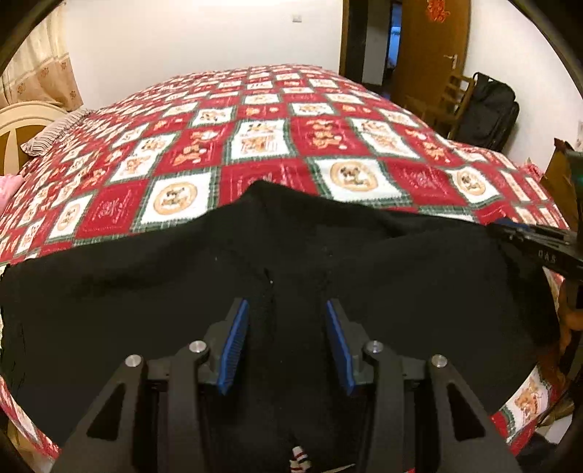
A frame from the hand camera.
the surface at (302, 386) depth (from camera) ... 4.1 in
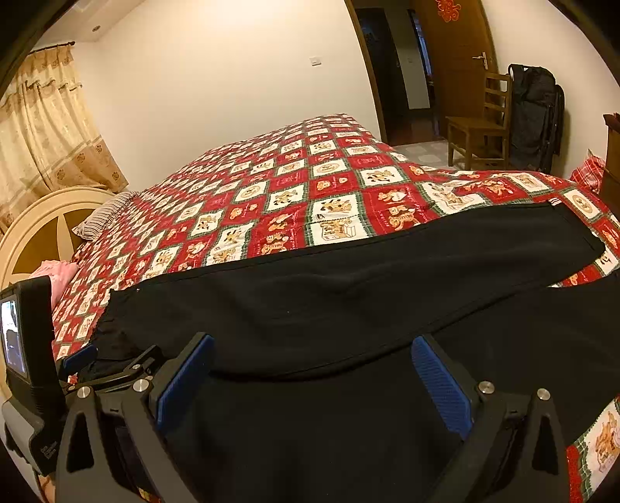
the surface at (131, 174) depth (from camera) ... 66.5 in
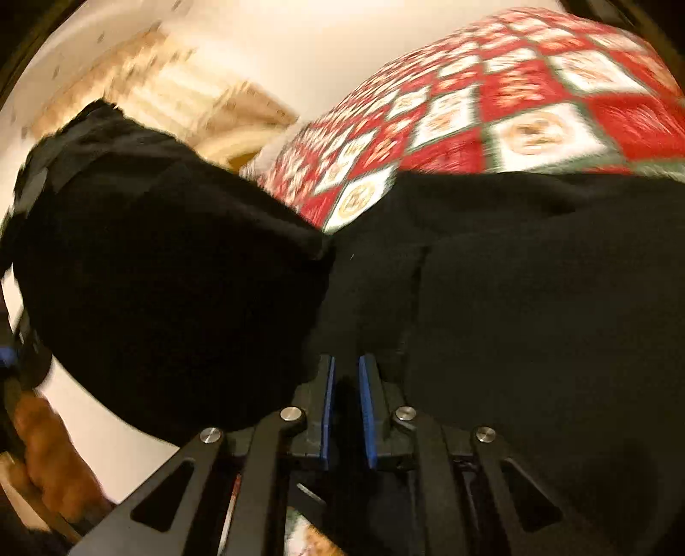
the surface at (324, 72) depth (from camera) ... 63.5 in
